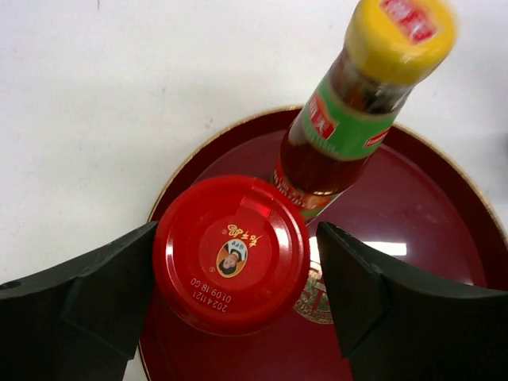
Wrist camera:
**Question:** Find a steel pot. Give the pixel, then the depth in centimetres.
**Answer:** The camera can't see the steel pot from here.

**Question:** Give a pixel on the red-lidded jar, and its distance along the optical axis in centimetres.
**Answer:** (230, 266), 12.6 cm

